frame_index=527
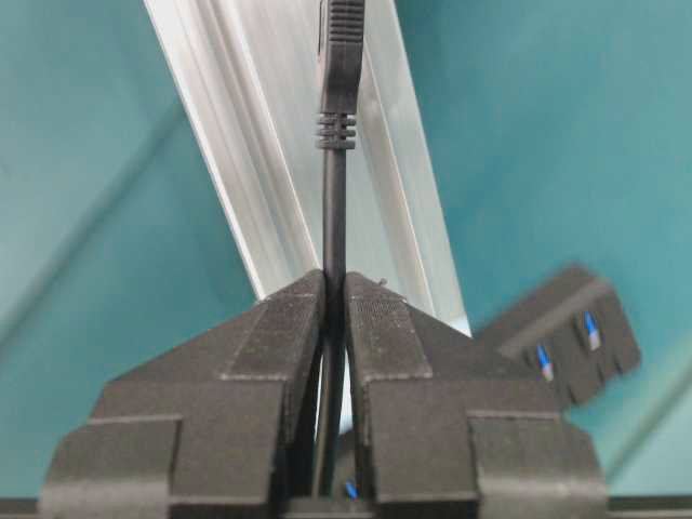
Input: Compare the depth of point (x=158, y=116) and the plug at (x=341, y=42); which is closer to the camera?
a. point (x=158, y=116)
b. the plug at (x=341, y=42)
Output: b. the plug at (x=341, y=42)
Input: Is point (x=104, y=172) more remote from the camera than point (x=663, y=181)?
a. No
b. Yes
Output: a. No
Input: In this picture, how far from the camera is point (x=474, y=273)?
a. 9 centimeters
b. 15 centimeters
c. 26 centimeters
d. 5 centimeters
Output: c. 26 centimeters
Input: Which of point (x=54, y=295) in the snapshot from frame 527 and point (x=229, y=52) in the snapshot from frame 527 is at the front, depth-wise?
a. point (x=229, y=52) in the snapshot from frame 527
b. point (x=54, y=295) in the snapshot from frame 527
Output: a. point (x=229, y=52) in the snapshot from frame 527
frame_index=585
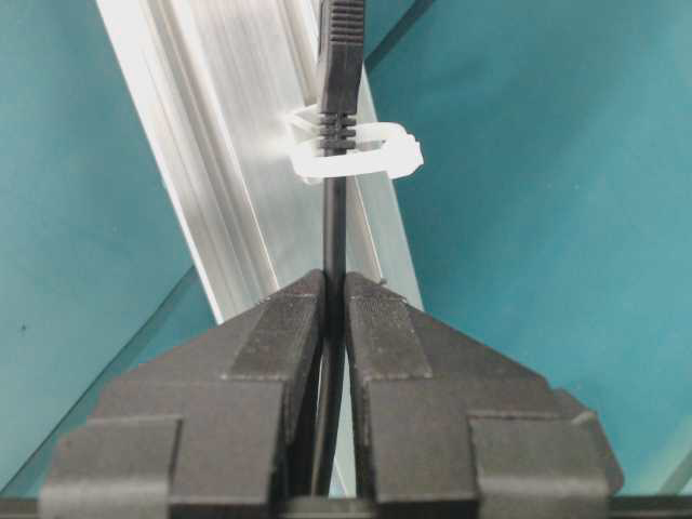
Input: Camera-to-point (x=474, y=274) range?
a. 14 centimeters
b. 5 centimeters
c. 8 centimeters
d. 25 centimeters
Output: d. 25 centimeters
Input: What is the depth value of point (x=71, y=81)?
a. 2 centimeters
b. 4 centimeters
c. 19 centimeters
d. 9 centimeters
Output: c. 19 centimeters
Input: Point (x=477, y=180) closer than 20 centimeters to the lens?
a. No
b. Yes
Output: a. No
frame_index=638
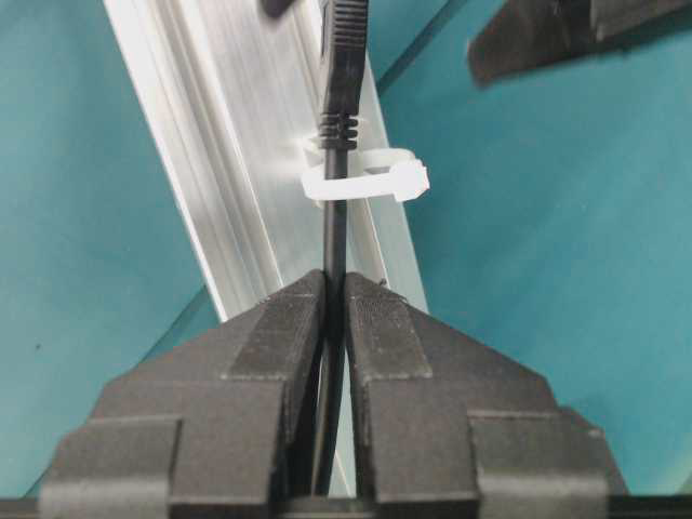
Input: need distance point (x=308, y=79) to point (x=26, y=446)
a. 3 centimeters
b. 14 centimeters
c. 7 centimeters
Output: b. 14 centimeters
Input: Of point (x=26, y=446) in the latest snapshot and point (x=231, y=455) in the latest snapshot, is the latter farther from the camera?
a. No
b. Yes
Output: a. No
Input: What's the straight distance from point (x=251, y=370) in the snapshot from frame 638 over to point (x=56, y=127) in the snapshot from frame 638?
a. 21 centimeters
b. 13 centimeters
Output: b. 13 centimeters
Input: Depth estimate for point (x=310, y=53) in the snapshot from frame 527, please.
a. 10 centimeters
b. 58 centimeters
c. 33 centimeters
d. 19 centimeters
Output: d. 19 centimeters
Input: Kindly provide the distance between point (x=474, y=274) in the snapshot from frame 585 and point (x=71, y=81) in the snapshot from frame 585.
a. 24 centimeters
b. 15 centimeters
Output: b. 15 centimeters
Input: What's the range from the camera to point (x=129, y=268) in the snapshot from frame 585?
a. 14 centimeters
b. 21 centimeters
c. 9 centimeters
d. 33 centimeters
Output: b. 21 centimeters
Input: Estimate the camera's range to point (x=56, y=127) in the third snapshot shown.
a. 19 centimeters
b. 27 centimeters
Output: a. 19 centimeters
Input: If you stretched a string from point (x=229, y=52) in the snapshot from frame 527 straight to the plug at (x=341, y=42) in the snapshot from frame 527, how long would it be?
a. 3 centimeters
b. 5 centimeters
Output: b. 5 centimeters
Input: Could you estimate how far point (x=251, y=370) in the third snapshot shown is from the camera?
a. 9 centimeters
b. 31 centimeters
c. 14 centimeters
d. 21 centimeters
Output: a. 9 centimeters
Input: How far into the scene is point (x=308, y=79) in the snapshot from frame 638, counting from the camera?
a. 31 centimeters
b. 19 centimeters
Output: b. 19 centimeters
